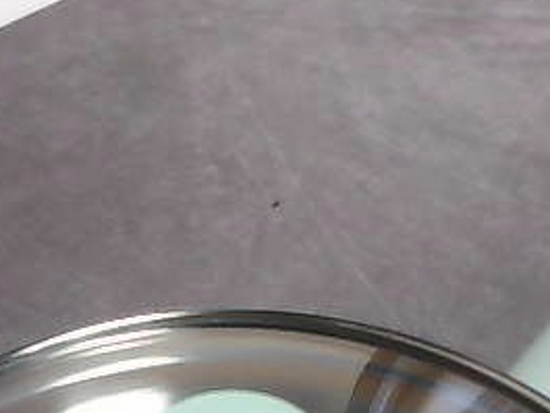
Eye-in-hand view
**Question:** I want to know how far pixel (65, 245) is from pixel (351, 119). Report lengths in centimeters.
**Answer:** 20.0 centimeters.

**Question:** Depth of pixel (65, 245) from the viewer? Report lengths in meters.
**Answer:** 0.462 meters.

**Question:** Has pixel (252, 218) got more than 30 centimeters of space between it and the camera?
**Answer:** Yes.

